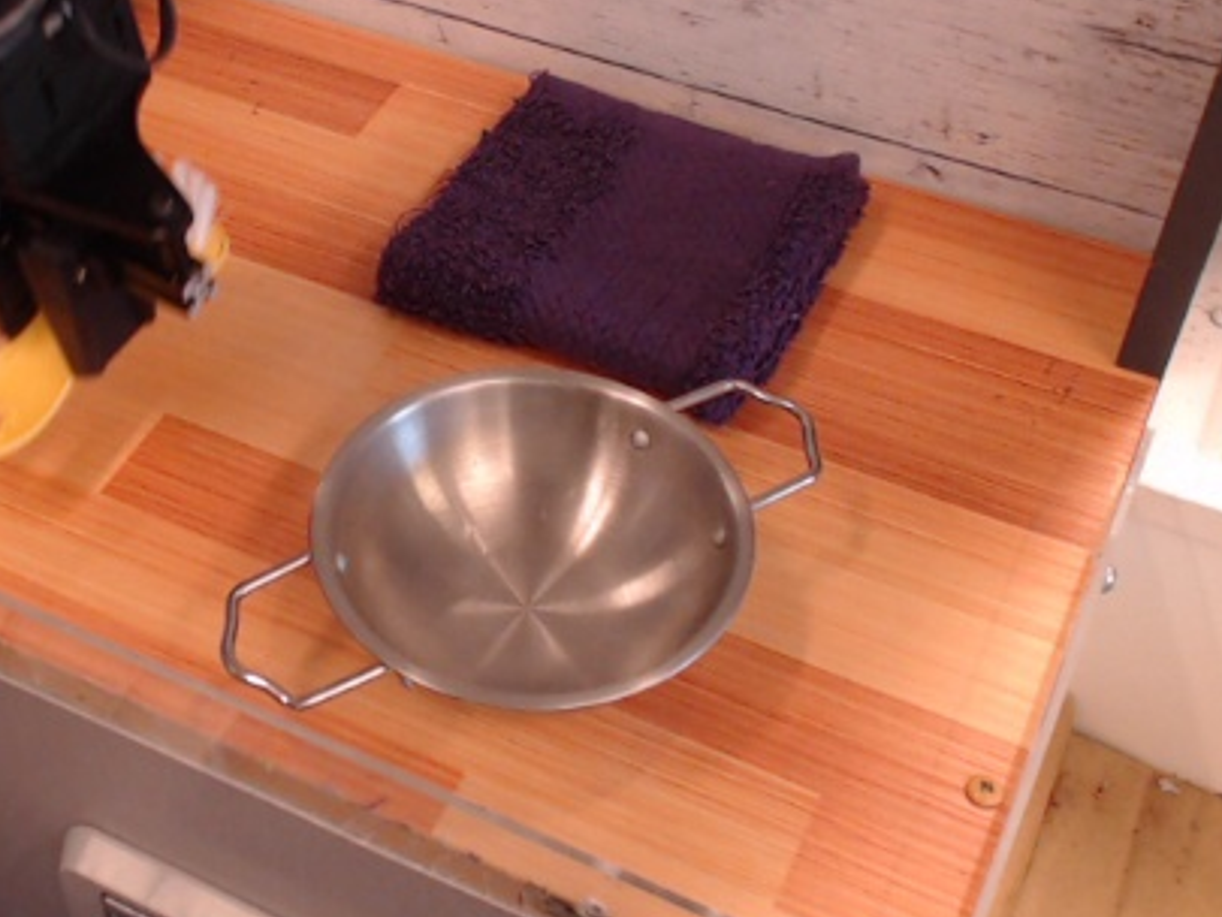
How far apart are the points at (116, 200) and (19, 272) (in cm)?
6.8
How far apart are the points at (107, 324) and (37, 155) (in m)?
0.057
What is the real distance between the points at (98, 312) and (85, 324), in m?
0.004
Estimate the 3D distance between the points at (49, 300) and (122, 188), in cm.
4.2
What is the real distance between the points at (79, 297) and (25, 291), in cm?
4.7
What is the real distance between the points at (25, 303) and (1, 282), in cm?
1.3
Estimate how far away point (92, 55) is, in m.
0.407
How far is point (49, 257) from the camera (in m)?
0.414
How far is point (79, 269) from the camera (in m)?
0.416
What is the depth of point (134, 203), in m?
0.398
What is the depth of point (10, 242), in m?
0.450
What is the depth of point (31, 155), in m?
0.404
